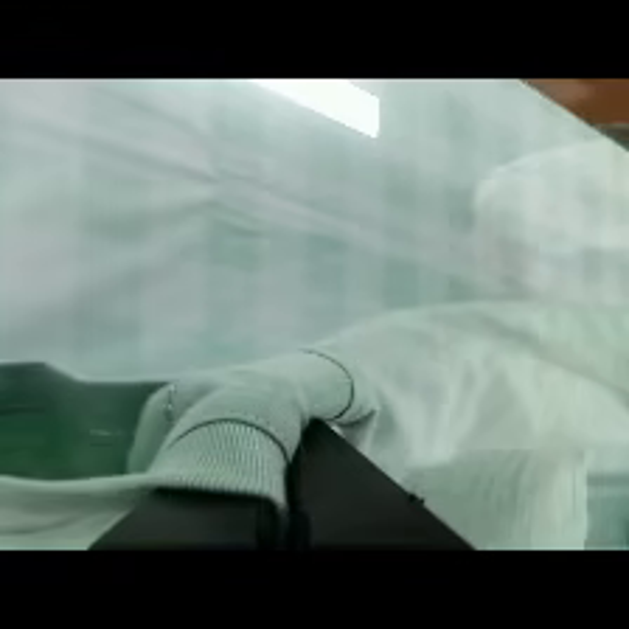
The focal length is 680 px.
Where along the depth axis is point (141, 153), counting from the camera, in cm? 37.5 cm
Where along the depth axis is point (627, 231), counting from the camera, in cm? 75.9 cm
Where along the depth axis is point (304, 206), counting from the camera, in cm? 44.8 cm
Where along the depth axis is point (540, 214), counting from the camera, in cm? 64.1 cm
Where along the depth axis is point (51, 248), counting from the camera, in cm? 33.2 cm
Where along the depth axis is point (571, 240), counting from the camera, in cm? 67.3 cm
